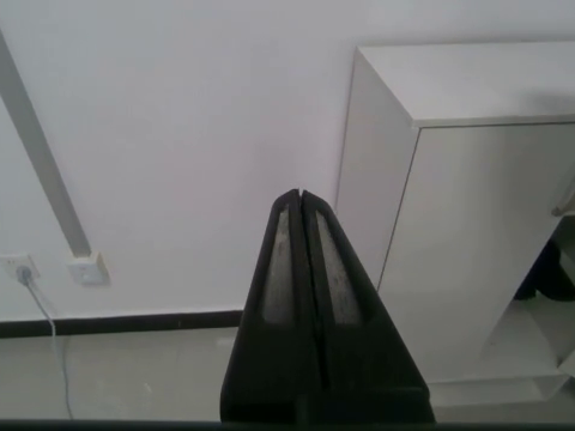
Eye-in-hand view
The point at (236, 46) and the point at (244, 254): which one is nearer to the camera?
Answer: The point at (236, 46).
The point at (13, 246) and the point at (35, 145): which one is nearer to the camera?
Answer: The point at (35, 145).
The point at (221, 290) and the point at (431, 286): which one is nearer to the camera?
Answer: The point at (431, 286).
